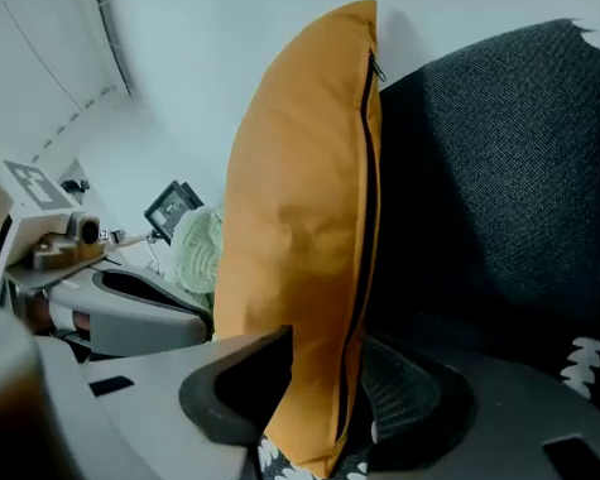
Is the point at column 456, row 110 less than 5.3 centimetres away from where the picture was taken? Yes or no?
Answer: No
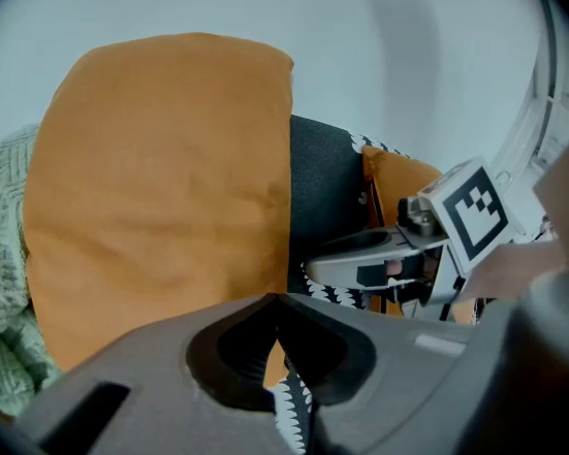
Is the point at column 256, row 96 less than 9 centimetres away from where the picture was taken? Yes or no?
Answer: No
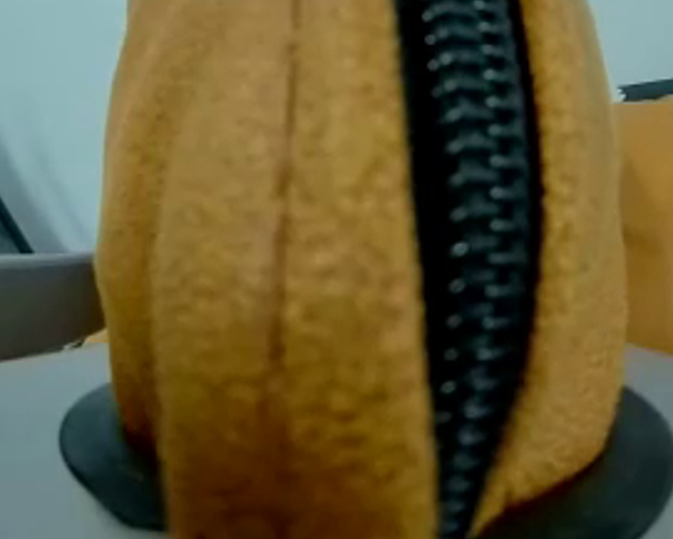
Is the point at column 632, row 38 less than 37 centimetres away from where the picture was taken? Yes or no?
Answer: No
